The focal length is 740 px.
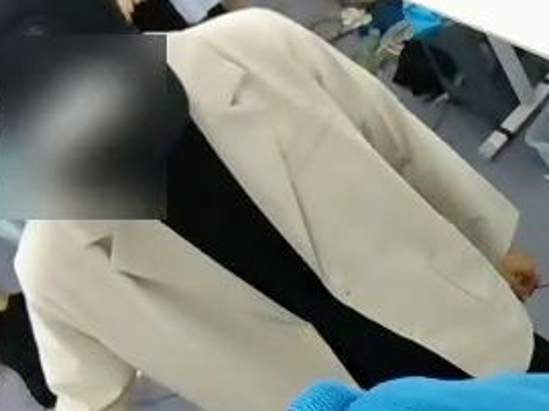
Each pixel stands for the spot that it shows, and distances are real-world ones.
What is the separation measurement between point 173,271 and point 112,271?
0.057 m

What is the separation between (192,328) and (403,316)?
0.213 m

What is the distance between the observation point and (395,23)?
3.098m

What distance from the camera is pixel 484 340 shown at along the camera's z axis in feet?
2.592

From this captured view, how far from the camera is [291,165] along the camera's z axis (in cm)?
67.2

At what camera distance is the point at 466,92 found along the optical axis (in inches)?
99.15

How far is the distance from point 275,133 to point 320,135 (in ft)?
0.139

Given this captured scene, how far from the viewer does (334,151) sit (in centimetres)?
68.2

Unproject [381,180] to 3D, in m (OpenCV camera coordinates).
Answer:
(0.101, -0.025, 0.700)

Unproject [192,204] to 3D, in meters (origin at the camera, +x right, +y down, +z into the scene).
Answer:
(-0.077, -0.002, 0.688)

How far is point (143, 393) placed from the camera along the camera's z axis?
9.096 feet

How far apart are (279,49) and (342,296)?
0.242 metres

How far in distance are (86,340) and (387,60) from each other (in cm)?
248.0

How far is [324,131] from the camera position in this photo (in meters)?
0.678

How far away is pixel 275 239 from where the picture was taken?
0.706m

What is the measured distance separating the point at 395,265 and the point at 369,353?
0.119 metres

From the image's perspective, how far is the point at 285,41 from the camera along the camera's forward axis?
684 mm

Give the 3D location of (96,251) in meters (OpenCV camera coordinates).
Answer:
(-0.163, 0.040, 0.662)
